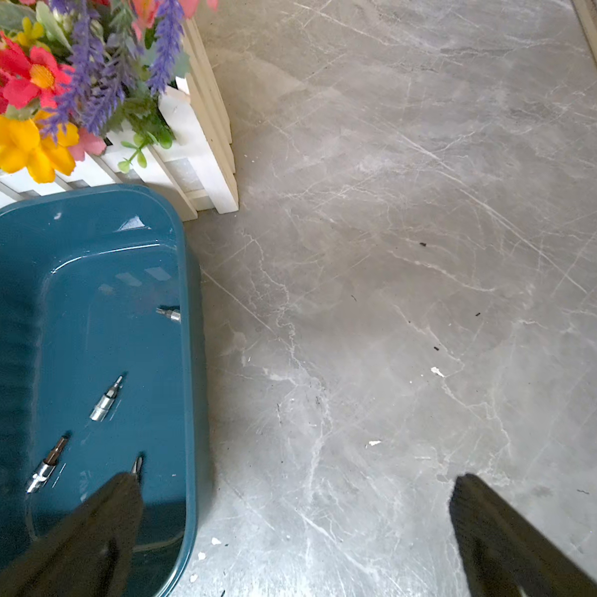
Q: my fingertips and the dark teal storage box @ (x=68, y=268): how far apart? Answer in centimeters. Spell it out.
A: Twenty-nine centimetres
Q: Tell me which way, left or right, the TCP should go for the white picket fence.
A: Left
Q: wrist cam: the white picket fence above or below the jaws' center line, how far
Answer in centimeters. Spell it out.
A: Up: five centimetres
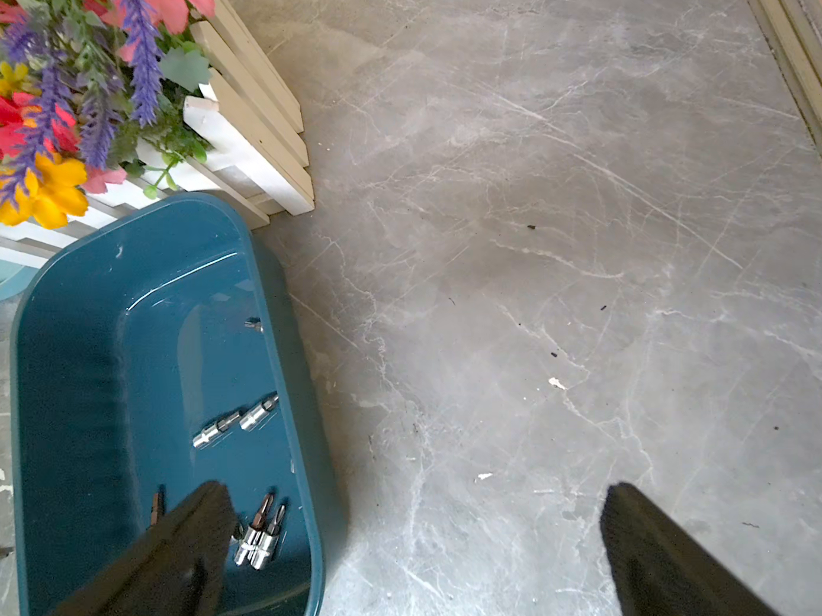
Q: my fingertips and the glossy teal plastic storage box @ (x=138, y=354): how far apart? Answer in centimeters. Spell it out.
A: Twenty-nine centimetres
